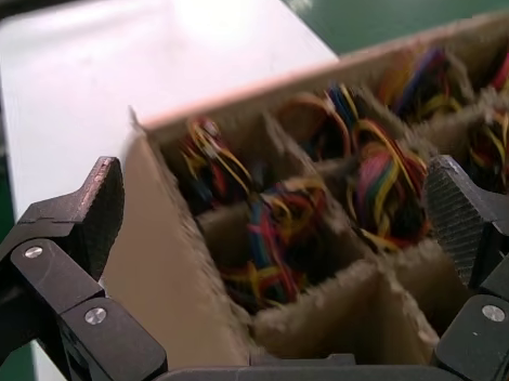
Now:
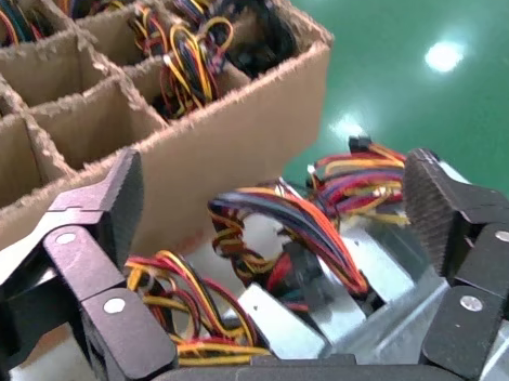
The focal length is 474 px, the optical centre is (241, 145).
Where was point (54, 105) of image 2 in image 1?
[414, 252]
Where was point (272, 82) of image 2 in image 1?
out of view
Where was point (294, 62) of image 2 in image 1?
out of view
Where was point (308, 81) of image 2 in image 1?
out of view
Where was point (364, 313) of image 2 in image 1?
out of view
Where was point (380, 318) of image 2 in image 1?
out of view
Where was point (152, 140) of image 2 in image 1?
out of view
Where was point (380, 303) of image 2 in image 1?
out of view
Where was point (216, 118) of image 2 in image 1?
out of view
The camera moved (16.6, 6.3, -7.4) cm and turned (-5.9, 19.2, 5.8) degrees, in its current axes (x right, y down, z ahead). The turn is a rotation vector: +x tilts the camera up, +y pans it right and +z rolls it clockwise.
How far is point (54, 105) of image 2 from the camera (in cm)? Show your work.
In image 1: (414, 252)
Lens distortion: small
Without the rotation = (414, 252) rotated by (5.9, -19.2, -5.8) degrees = (253, 187)
Disparity in x = 253 - 54 = 199 px
Pixels from centre = 253 - 241 = 12 px
Depth = (focal length * move right - pixels from centre * move ahead) / disparity = (474 * 16.6 - 12 * (-7.4)) / 199 = (7868.4 - (-88.8)) / 199 = 7957.2 / 199 = 40.0 cm
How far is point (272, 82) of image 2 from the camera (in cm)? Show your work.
In image 1: out of view, so can't triangulate
Estimated depth ≈ 44.1 cm
